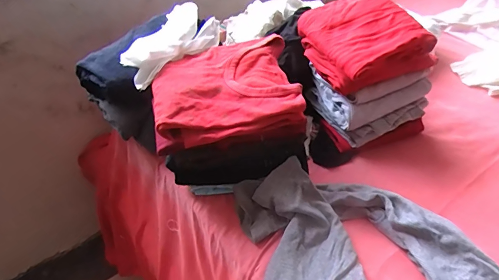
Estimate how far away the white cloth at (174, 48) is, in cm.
71.5
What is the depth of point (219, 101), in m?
0.60
